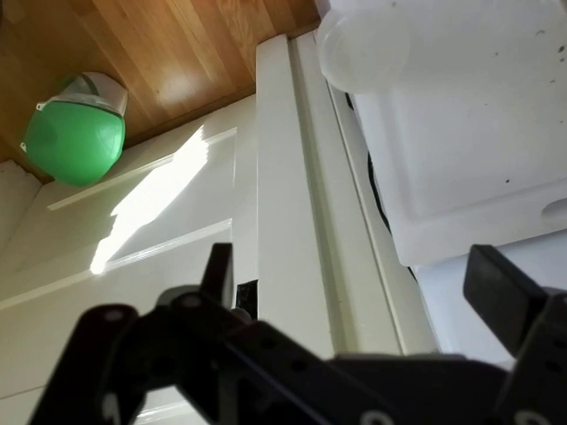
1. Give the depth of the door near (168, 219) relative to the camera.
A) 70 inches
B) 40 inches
B
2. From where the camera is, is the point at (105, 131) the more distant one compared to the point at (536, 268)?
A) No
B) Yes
B
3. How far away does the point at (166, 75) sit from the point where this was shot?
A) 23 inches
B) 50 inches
B
